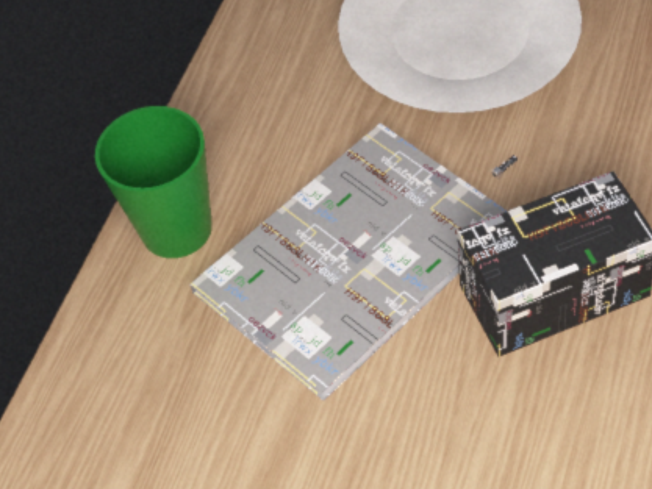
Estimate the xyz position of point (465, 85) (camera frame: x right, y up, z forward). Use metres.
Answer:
(0.115, 0.132, 1.156)

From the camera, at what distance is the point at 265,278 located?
1.059 metres

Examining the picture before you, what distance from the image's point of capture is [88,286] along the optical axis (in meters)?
1.088

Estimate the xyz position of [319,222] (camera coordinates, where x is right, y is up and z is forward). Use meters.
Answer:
(-0.005, 0.017, 1.084)

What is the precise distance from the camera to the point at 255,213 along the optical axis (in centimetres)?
111.1

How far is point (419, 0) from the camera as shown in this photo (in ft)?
4.010

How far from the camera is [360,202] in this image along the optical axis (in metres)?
1.091

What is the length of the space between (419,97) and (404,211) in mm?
116

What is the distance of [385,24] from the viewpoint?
120.7 centimetres

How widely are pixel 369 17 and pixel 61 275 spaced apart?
45.26 inches

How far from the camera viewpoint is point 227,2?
1251 millimetres

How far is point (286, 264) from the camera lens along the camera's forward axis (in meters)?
1.064

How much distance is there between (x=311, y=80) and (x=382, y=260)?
0.206 meters
